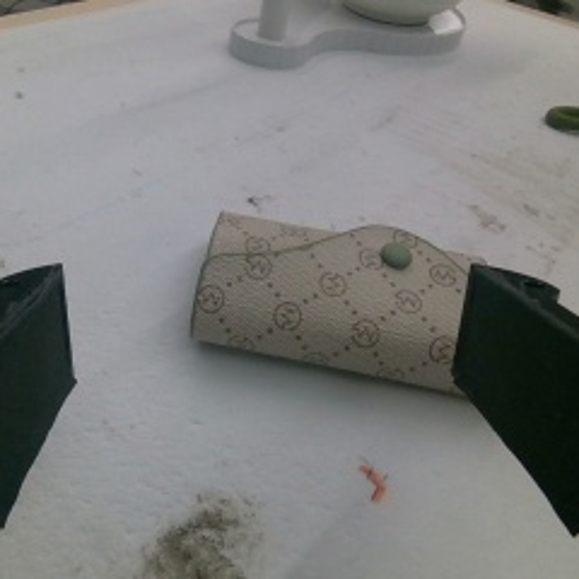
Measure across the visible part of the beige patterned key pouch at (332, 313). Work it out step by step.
Physical span ≈ 4.8 cm
Edges: (322, 364), (350, 230)
Span in the image = √((350 − 322)² + (364 − 230)²) = 137 px
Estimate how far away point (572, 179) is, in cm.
29.8
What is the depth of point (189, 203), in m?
0.24
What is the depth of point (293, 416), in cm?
16.7
